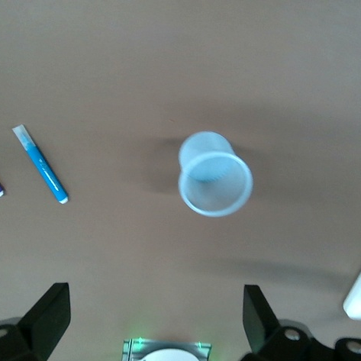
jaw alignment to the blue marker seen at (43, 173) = Left by 0.19 m, up by 0.04 m
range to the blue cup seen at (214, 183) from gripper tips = 0.31 m
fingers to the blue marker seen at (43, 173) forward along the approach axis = 0.29 m
